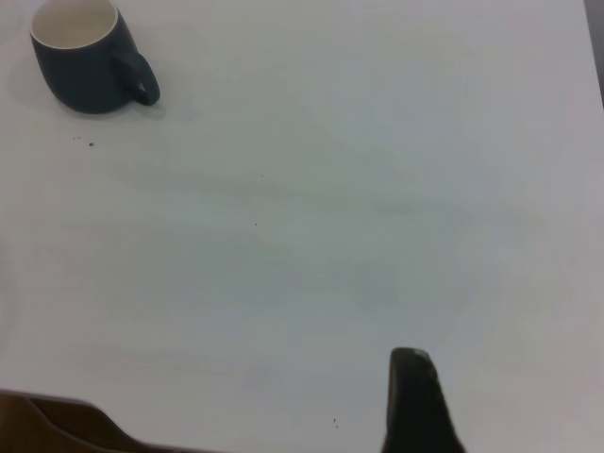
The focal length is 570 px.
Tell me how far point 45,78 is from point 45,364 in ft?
0.92

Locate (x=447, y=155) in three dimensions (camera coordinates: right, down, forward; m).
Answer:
(0.149, -0.075, 0.568)

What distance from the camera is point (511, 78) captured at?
61.7 centimetres

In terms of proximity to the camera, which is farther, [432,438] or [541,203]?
[541,203]

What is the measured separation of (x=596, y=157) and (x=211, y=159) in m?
0.38

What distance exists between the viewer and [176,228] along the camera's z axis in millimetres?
524

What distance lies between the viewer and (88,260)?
50.7 centimetres

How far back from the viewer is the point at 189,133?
0.58 metres

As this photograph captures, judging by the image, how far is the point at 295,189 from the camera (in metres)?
0.55

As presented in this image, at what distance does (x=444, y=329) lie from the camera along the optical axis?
0.48 m

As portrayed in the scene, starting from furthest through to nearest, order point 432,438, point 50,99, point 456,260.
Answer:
point 50,99 → point 456,260 → point 432,438

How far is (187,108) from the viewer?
0.59 meters

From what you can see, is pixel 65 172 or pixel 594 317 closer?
pixel 594 317

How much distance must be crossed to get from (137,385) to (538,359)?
32.1 centimetres

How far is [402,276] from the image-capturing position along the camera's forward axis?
50.2cm

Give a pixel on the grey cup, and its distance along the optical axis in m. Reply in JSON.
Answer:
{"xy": [85, 57], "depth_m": 0.516}

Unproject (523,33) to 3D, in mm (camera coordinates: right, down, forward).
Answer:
(254, -223, 651)

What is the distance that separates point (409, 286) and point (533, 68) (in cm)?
30.2
